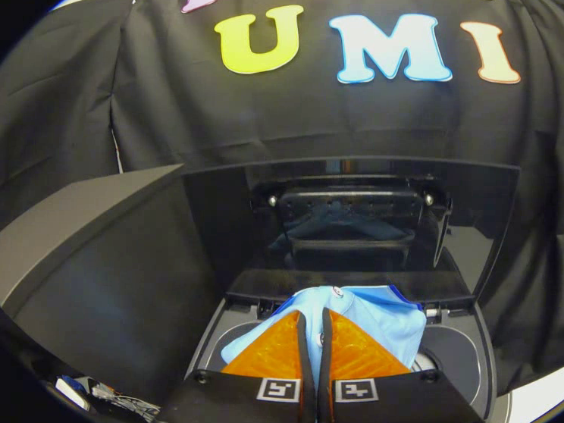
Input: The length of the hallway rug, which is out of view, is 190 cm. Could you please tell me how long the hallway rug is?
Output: The hallway rug is 190 cm long.
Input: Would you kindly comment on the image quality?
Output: Fairly clear, with slight softness.
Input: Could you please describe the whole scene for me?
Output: A two-fingered gripper with orange pads and black-and-white square markers reaches in from the bottom of the view towards a light blue cloth with darker blue trim. The cloth lies on a dark grey object with a glossy black panel behind it. A black fabric backdrop hangs at the back, with colourful letters including a yellow U, a blue M and an orange I.
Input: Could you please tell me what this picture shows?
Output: A gripper with orange finger pads is positioned over a light blue piece of fabric on a dark grey and black appliance-like object, in front of a black cloth backdrop with colourful letters.
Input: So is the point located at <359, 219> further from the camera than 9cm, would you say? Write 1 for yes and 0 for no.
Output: 1
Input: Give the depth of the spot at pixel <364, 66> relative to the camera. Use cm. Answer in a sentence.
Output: The distance between the lens and the spot at pixel <364, 66> is 59.8cm.
